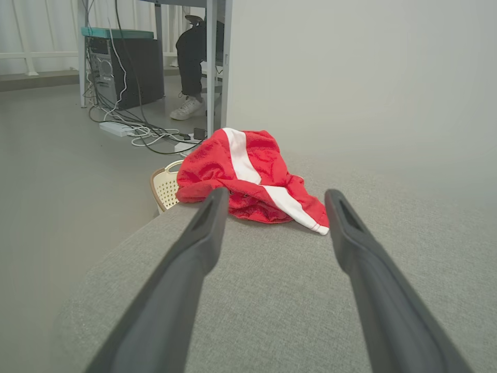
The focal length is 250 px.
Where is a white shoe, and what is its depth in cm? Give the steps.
Pixel: (191, 106)
Endpoints: (170, 114), (201, 102)
Size in the image = √((201 - 170)² + (114 - 102)²) = 33 px
Real size ≈ 23.9 cm
Depth = focal length · real size / size in the image = 250 · 23.9 / 33 = 181.1 cm
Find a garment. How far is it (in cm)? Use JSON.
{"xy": [235, 162], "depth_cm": 40.1}
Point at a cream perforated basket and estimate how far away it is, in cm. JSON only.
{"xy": [163, 177], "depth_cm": 86.1}
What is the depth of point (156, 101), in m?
2.117
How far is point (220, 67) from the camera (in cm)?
109.1
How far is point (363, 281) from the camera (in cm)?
6.9
